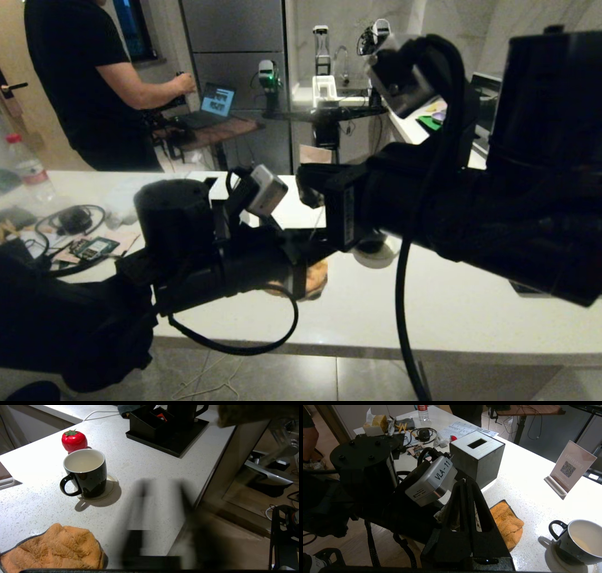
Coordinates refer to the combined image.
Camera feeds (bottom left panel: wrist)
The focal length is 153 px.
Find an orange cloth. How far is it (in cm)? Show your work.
Location: (54, 550)
Endpoints: (11, 549), (100, 544)
Size in the image = sqrt((100 - 11)^2 + (549 - 544)^2) = 89 px
Actual size: about 16.7 cm
Distance = focal length * actual size / size in the image = 153 * 16.7 / 89 = 28.7 cm
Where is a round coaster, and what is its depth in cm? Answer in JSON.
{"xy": [109, 485], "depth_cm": 43.5}
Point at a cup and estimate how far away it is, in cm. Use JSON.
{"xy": [85, 473], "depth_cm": 32.9}
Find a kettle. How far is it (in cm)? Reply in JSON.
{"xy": [184, 414], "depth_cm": 65.6}
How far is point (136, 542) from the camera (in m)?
0.33
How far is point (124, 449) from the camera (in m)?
0.57
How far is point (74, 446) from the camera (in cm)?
48.9
